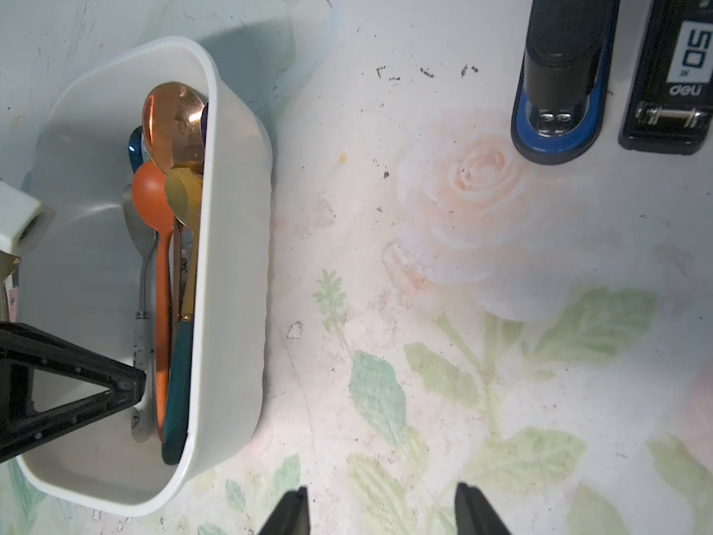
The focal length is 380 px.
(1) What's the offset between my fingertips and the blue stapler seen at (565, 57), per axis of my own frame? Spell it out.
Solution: right seventy-one millimetres, then up ninety-six millimetres, then forward ninety-seven millimetres
